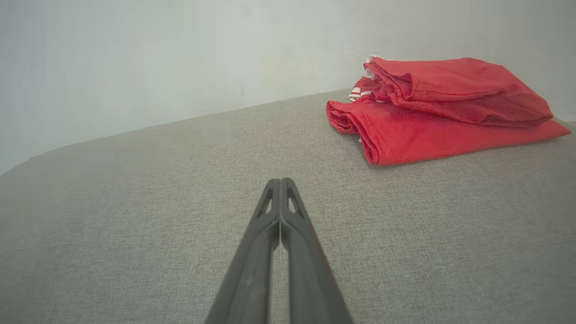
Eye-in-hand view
**Question:** depth of the spot at (390,164)
(Unit: centimeters) Roughly is fine.
**Answer:** Seen from the camera, the spot at (390,164) lies at a depth of 23 cm.

**Question:** Can you tell how far the spot at (384,223) is from the camera (centimeters)? Roughly is fine.
**Answer:** From where the picture was taken, the spot at (384,223) is about 18 cm away.

**Question:** Please tell me the depth of the spot at (416,74) as seen from the camera. (Unit: centimeters) Roughly is fine.
**Answer:** The spot at (416,74) lies at roughly 23 cm from the camera.

**Question:** Which sits further from the lens, the spot at (92,166) or the spot at (402,148)?
**Answer:** Looking at the spot at (402,148) and the spot at (92,166), the one further back is the spot at (92,166).

**Question:** Could you estimate how far the spot at (450,220) is from the camera (centimeters)? Roughly is fine.
**Answer:** The spot at (450,220) appears at a camera distance of 17 cm.

**Question:** How far do you reckon the spot at (242,87) is from the spot at (384,223) (centimeters)? Roughly is fine.
**Answer:** The 3D distance between the spot at (242,87) and the spot at (384,223) comes to 53 cm.

**Question:** How much distance separates the camera from the spot at (242,87) (centimeters)? Roughly is fine.
**Answer:** The spot at (242,87) lies at roughly 59 cm from the camera.

**Question:** Not the pixel distance, the real one: how far is the spot at (450,220) from the spot at (92,166) (centimeters)? Roughly is fine.
**Answer:** The actual distance between the spot at (450,220) and the spot at (92,166) is close to 47 cm.

